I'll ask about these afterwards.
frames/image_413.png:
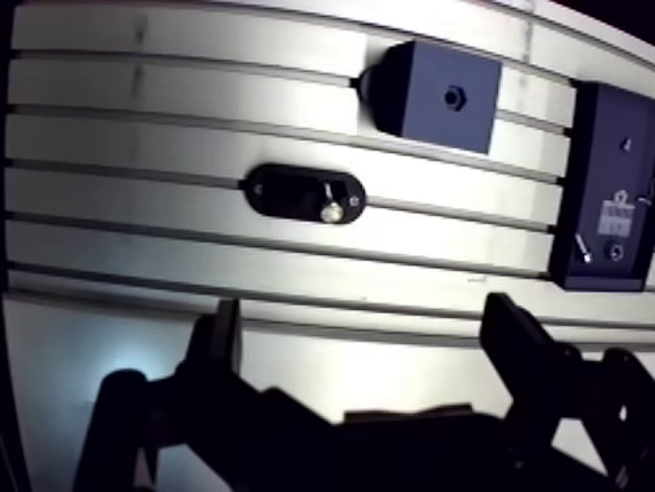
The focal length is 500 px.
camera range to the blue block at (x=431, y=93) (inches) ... 13.9
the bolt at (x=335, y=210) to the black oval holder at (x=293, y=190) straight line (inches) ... 1.8
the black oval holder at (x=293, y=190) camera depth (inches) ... 16.5
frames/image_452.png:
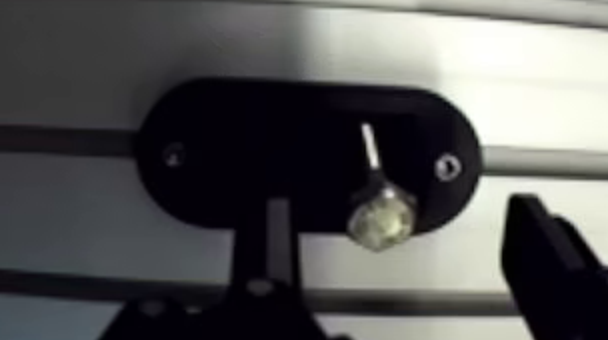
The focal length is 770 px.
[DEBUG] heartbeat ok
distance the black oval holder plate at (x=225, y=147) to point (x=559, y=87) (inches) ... 4.2
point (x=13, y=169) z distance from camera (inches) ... 9.2
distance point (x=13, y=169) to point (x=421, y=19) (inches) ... 5.4
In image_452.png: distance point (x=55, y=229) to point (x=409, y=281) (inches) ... 4.6
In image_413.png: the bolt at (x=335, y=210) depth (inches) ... 15.5
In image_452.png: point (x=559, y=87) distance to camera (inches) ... 9.3
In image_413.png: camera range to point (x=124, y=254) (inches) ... 16.7
